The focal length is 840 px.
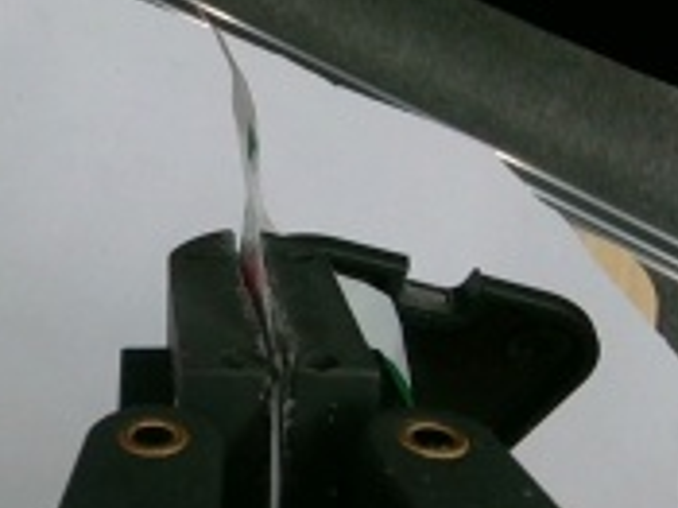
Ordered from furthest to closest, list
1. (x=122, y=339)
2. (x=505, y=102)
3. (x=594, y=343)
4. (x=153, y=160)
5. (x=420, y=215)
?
1. (x=505, y=102)
2. (x=420, y=215)
3. (x=153, y=160)
4. (x=122, y=339)
5. (x=594, y=343)

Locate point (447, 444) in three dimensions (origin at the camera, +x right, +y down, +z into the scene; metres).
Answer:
(0.009, 0.017, 0.077)

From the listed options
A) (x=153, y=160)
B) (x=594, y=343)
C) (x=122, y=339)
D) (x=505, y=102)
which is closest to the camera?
(x=594, y=343)

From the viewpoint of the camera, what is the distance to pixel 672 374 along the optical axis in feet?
1.271

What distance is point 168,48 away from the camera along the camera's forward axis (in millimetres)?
385

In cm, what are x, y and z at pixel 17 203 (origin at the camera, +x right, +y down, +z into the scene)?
(-12.6, -2.0, 31.2)

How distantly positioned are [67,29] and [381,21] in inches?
50.98

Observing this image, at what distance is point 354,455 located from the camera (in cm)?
7.6

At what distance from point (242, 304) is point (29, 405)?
7.92 inches

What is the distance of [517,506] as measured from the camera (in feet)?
0.223

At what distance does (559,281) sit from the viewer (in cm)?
39.3

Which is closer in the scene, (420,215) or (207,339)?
(207,339)

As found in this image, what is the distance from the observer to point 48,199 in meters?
0.318

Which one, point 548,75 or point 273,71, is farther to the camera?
point 548,75

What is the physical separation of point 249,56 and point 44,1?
0.101m

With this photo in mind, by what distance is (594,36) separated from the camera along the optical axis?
1439 mm

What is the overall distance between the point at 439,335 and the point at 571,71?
65.21 inches

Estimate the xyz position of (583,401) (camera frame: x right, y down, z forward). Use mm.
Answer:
(94, 59, 362)

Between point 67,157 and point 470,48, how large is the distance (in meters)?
1.413

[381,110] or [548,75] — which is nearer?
[381,110]

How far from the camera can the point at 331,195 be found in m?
0.373

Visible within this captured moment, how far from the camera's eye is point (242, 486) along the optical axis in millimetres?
84

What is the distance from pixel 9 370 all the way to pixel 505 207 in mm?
235
